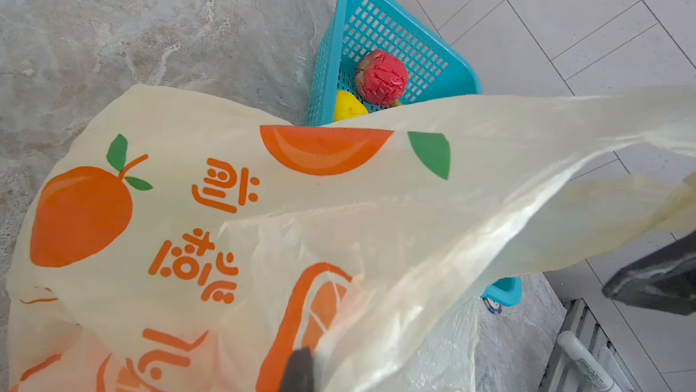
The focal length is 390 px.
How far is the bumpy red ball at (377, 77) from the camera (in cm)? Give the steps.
Actual size ~ 7.9 cm
Edges: (357, 67), (404, 91)
Apparent size = sqrt((404 - 357)**2 + (91 - 67)**2) = 53 px
Depth = focal length * actual size / apparent size = 390 * 7.9 / 53 = 58.1 cm
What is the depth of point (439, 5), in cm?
74.5
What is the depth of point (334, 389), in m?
0.079
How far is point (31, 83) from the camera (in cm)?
32.6
